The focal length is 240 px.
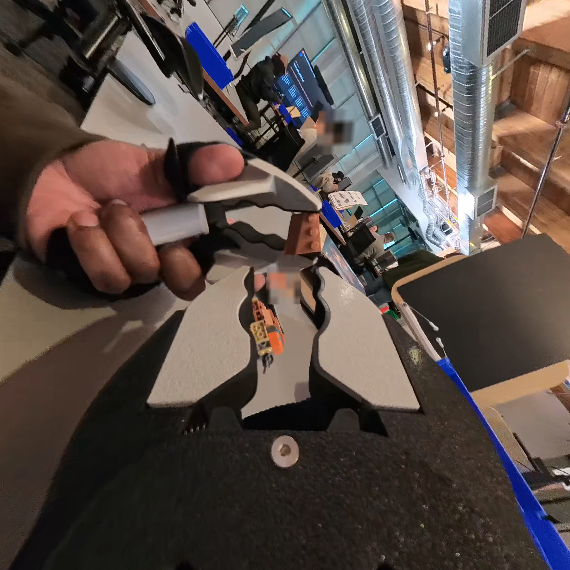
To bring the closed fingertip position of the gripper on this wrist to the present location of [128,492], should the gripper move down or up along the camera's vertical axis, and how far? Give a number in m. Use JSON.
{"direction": "down", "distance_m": 0.046}

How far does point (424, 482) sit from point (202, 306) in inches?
3.28

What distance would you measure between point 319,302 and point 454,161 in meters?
6.443

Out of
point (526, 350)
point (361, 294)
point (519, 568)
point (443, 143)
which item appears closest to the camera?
point (519, 568)

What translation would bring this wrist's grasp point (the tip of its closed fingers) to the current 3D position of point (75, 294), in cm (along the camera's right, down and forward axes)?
(-14.6, 1.5, 2.2)

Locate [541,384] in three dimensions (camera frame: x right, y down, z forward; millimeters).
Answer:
(533, 207, 497)

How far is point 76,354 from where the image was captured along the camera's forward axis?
5.90 inches

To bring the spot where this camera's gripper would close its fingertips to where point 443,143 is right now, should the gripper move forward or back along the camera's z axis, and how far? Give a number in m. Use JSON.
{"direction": "forward", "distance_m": 4.779}

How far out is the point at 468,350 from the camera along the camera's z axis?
55.7 centimetres

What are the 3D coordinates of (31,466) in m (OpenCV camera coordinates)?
(-0.121, 0.086, 0.114)

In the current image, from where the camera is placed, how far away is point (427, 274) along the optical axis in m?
0.651

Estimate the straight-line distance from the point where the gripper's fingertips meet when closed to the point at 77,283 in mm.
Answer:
132

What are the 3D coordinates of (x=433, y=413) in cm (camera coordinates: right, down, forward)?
(3.8, 3.3, 6.2)

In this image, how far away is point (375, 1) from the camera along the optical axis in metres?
3.533

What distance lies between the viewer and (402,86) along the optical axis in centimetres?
442.9

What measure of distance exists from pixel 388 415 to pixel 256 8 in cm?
761.9

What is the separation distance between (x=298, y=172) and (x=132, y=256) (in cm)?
216.9

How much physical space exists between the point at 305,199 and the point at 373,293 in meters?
2.313

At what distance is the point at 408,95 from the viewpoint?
4.523 meters

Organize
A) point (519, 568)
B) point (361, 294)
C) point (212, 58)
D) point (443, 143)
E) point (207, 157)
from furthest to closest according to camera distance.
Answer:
point (443, 143) > point (212, 58) > point (207, 157) > point (361, 294) > point (519, 568)

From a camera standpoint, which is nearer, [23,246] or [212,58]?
[23,246]

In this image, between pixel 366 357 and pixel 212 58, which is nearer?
pixel 366 357

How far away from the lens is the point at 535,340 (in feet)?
1.740

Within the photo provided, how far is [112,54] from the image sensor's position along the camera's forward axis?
1.250 feet

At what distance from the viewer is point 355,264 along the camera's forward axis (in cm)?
425.2

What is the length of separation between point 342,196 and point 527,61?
2520 mm

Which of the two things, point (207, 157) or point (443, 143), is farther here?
point (443, 143)
